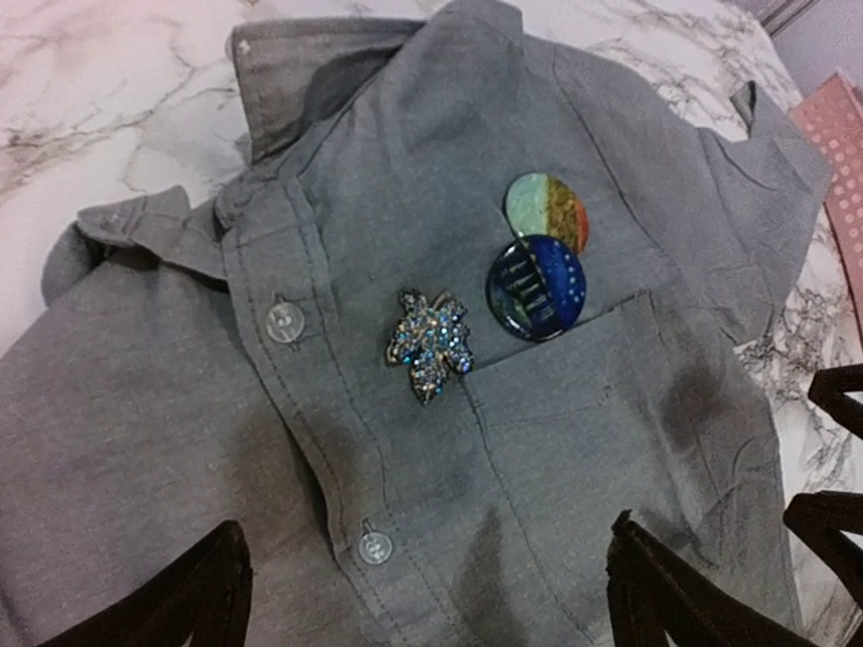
Operator: Does the garment seen at x=163, y=414 come after or before the image centre in a left-to-right scan?
[A] after
[B] before
Robot: B
Operator: With pixel x growing to the right, is the blue badge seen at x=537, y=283's x-coordinate larger or smaller than the gripper's in the camera image?
[A] larger
[B] smaller
Robot: A
